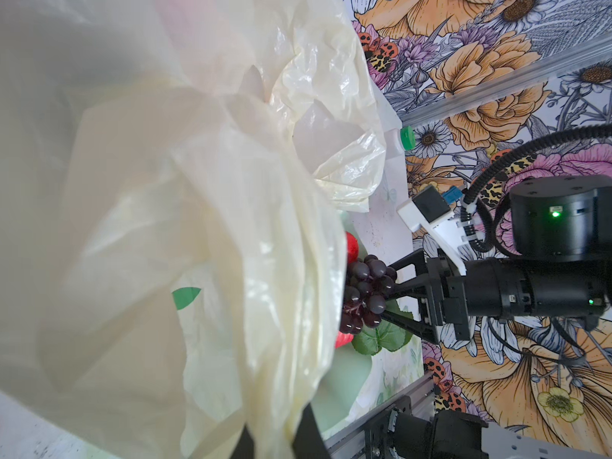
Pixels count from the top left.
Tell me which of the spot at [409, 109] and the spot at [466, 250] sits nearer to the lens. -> spot at [466, 250]
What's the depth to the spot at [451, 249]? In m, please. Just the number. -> 0.288
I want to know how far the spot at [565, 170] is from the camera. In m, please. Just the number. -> 0.685
